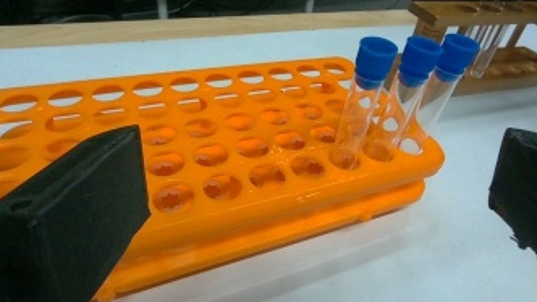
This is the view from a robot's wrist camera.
From the image, the width of the blue cap at pixel (421, 54) is estimated at 0.013 metres.
The span of the blue cap at pixel (421, 54) along its longest direction is 0.022 metres.
The estimated depth of the blue-capped test tube at pixel (379, 49) from the camera is 0.151 metres.
Measured from the camera, the closer of the blue cap at pixel (421, 54) and the wooden rack at pixel (521, 68) is the blue cap.
